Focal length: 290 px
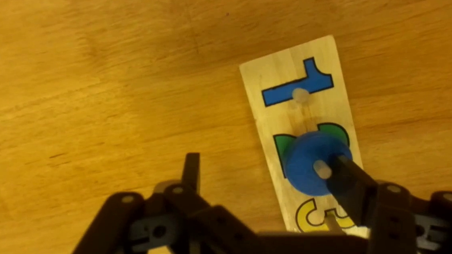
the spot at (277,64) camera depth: 178 millimeters
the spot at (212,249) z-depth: 84 millimeters
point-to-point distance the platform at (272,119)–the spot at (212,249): 113 millimeters
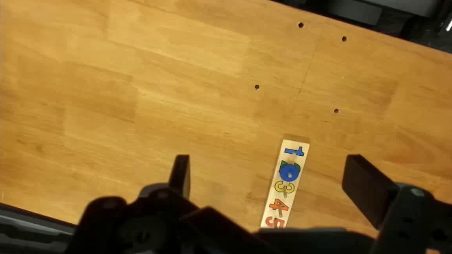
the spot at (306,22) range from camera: 521 millimeters
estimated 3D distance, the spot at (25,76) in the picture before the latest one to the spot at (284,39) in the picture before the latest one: 164 millimeters
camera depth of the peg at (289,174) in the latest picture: 608 millimeters
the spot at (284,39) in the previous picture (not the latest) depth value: 177 millimeters
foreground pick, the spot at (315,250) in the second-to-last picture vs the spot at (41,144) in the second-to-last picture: the spot at (315,250) in the second-to-last picture
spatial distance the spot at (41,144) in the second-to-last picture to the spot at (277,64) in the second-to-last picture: 163 millimeters
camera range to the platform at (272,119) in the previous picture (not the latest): 185 millimeters
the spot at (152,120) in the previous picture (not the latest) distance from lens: 189 millimeters
